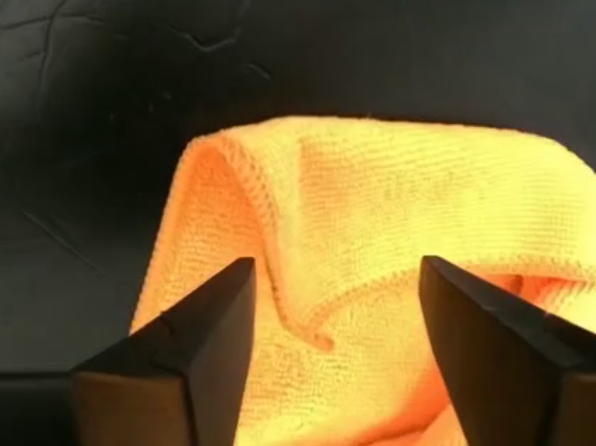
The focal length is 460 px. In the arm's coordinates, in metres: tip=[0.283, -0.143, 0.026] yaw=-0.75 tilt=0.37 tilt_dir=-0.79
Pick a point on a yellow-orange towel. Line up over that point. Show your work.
Yellow-orange towel: pixel (334, 196)
Going straight down, the gripper lands at: (331, 269)
Offset right in the picture ≈ 0.001 m
Offset up in the picture ≈ 0.018 m
Picture right, in the arm's axes = (cos(yaw), sin(yaw)) = (cos(-0.75), sin(-0.75)) = (0.732, -0.682)
Picture up, in the arm's axes = (-sin(yaw), cos(yaw)) = (0.682, 0.732)
Move = offset right × picture right + offset up × picture up = 0.001 × (0.732, -0.682) + 0.018 × (0.682, 0.732) = (0.013, 0.012) m
New position = tip + move = (0.283, -0.143) + (0.013, 0.012) = (0.296, -0.131) m
Length of the move = √(0.013² + 0.012²) = 0.018 m
Lined up before moving (within 0.02 m)? 0.018 < 0.02, so yes
